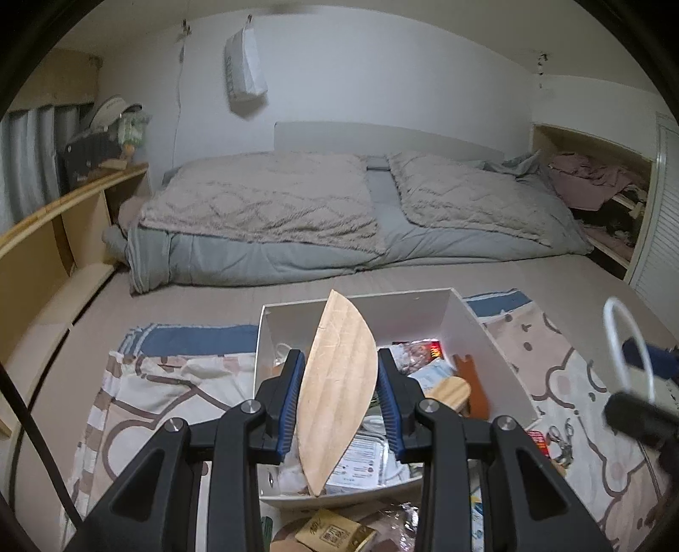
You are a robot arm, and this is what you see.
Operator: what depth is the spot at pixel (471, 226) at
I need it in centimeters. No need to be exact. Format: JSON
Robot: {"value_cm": 77}
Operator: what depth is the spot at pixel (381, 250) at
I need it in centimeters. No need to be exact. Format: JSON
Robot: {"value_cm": 71}
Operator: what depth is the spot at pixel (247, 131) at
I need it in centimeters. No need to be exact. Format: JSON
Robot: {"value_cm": 83}
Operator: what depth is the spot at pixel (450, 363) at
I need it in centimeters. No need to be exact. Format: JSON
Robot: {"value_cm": 41}
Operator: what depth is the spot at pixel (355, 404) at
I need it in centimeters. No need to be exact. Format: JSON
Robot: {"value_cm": 9}
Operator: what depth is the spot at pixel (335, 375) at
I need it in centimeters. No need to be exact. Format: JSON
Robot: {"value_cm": 10}
